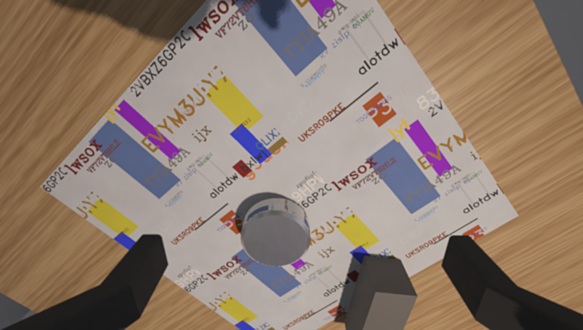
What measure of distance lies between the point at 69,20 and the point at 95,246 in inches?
11.11

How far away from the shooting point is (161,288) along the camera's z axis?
43.5 cm

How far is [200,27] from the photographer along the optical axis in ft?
0.939

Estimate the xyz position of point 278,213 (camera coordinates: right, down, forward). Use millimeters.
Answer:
(-15, 56, 337)

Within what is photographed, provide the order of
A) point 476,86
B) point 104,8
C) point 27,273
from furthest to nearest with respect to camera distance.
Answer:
point 27,273, point 476,86, point 104,8

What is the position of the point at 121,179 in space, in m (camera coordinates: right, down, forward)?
(-0.207, 0.017, 0.357)

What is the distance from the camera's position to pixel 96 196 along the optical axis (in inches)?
14.49

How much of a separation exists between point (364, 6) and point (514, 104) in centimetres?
19.4

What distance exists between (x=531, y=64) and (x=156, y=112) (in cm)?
39.5

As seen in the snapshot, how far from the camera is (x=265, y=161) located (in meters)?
0.347

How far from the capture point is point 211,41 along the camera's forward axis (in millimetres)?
292

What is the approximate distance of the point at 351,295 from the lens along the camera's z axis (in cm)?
43.8

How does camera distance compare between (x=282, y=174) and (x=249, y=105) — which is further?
(x=282, y=174)

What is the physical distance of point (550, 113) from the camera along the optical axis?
1.051ft

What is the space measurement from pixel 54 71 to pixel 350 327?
0.485 meters

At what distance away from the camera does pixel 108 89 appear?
312 millimetres

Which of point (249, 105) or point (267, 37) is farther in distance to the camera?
point (249, 105)
